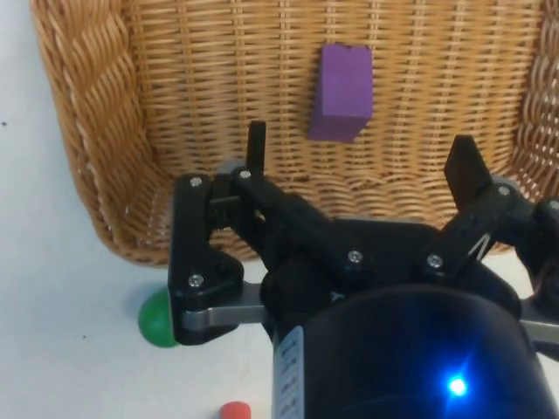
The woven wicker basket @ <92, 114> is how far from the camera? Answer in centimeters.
26.6 centimeters.
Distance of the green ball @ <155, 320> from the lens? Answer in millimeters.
379 millimeters.
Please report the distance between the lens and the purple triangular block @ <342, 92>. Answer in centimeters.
29.8 centimeters.
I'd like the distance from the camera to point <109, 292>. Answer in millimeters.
405 millimeters.
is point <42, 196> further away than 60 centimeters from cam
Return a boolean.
False
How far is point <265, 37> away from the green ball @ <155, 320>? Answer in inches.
8.2 inches.
